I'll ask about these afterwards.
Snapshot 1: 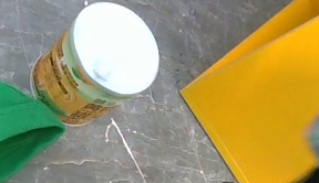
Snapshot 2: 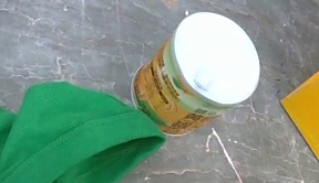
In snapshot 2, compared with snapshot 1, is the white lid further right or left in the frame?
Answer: right
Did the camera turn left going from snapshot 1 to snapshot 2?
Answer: yes
